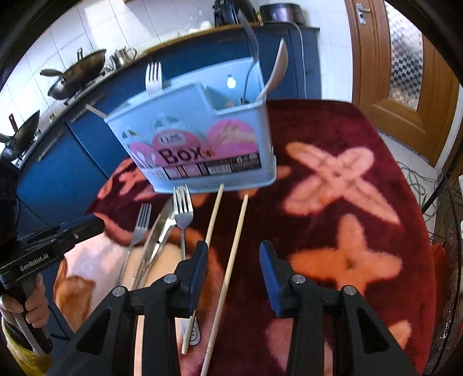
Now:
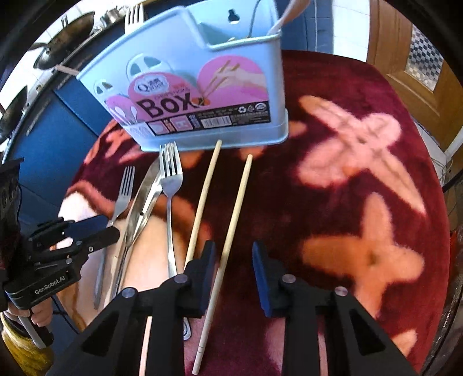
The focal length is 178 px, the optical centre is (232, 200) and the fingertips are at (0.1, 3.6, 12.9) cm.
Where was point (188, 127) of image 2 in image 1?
[197, 173]
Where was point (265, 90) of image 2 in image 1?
[256, 144]
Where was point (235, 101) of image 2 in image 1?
[234, 153]
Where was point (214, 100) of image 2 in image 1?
[218, 153]
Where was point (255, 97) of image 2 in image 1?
[249, 150]
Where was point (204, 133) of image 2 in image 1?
[209, 178]
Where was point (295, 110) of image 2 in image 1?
[281, 156]
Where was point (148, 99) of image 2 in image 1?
[167, 149]
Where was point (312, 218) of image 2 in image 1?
[296, 238]
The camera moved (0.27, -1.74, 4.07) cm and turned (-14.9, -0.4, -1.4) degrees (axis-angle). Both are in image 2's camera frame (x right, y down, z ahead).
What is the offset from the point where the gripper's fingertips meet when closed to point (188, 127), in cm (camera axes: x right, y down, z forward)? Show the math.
In image 1: (197, 173)
Lens distortion: small
Corrected for the turn = (197, 173) rotated by (14.9, 0.4, 1.4) degrees = (197, 122)
Shift in x = 197 - 188 = 9 px, too small to triangulate
Depth ≈ 15.6 cm
Right of the camera ≈ -4.2 cm
Down from the camera ≈ -7.0 cm
Offset = (right, down, depth) - fingertips = (-4.2, -7.0, 15.6) - (0.1, 3.6, 12.9) = (-4.3, -10.6, 2.7) cm
Between the fingers? no
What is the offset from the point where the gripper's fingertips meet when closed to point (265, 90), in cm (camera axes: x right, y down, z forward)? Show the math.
In image 1: (256, 144)
Lens distortion: too large to triangulate
Depth ≈ 11.2 cm
Right of the camera ≈ 2.5 cm
Down from the camera ≈ -8.2 cm
Offset = (right, down, depth) - fingertips = (2.5, -8.2, 11.2) - (0.1, 3.6, 12.9) = (2.4, -11.8, -1.7) cm
Between the fingers? no
